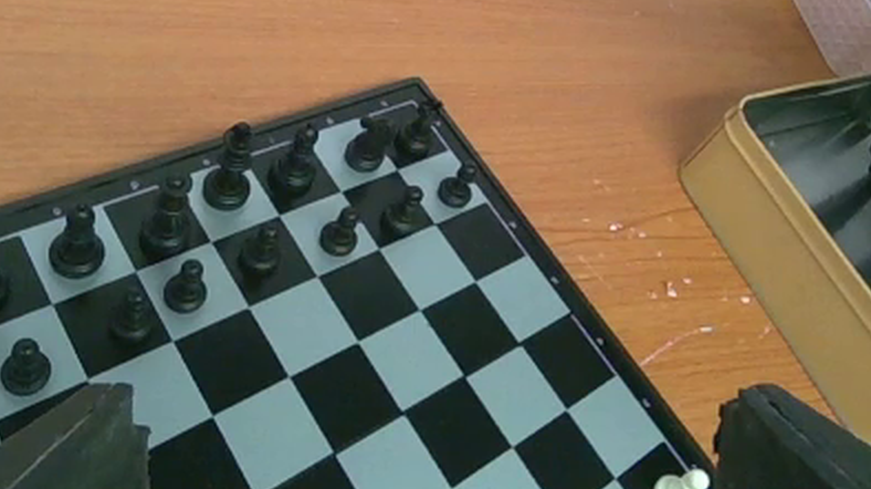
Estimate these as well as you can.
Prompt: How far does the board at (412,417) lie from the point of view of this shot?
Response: 326 mm

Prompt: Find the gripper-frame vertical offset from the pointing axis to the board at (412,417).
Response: down: 165 mm

